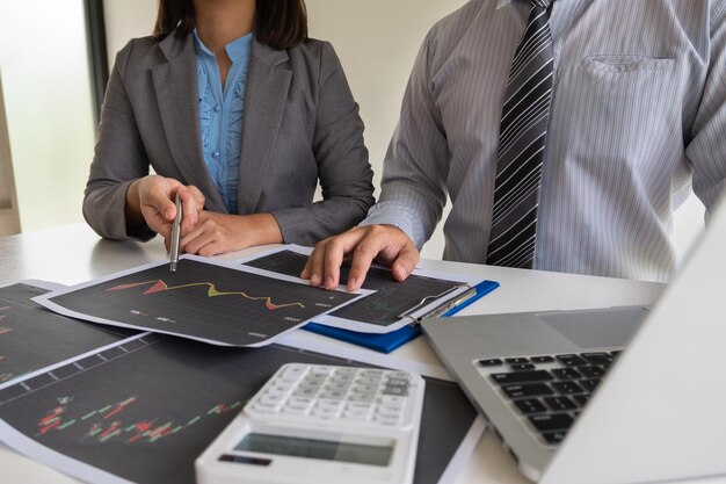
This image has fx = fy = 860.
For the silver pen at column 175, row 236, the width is 1.0 centimetres.
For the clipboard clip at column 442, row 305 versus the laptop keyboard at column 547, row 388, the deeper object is the clipboard clip.
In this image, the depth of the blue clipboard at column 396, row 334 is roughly 80.8 centimetres.
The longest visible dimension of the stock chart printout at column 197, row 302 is 32.9 centimetres.
